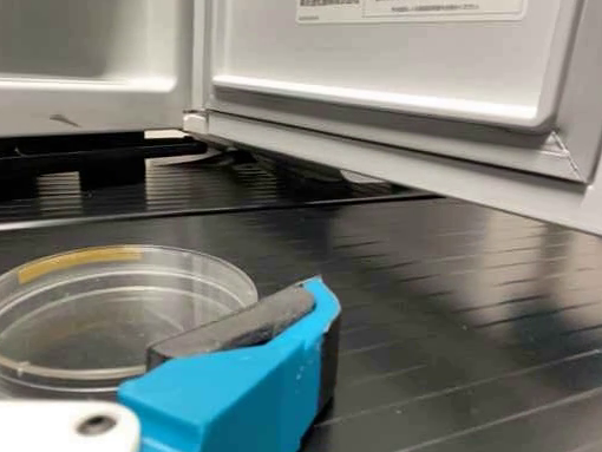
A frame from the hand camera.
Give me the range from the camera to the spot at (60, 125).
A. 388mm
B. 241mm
A. 388mm
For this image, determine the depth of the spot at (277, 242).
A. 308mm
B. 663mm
A. 308mm
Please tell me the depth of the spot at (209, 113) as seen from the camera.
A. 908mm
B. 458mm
B. 458mm
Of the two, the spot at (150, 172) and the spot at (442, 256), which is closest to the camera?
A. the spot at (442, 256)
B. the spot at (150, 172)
A. the spot at (442, 256)
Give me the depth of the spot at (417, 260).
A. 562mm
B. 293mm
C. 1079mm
B. 293mm
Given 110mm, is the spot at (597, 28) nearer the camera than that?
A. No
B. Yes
A. No
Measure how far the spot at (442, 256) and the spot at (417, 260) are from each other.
18mm
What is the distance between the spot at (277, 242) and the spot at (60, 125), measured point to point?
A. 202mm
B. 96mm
A. 202mm
